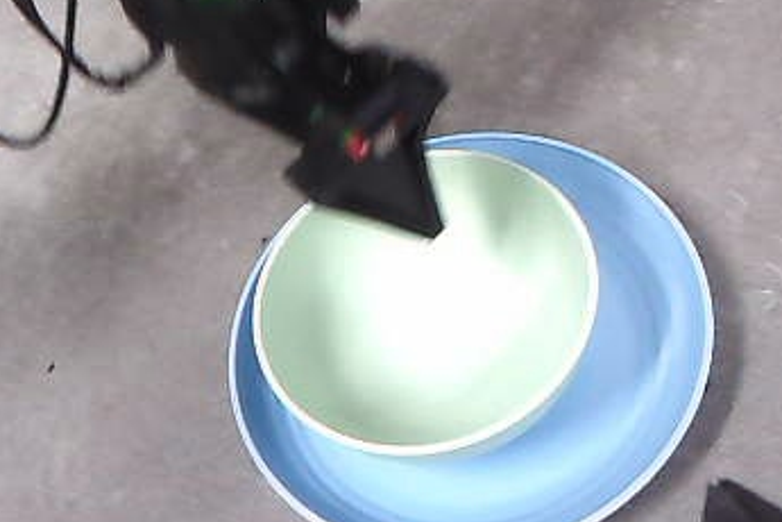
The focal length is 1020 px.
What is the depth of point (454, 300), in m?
0.446
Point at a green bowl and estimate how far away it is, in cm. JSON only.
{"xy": [406, 343], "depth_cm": 44.2}
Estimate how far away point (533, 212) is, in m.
0.418
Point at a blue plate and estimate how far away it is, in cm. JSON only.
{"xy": [513, 500], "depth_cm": 39.3}
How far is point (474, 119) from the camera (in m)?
0.504
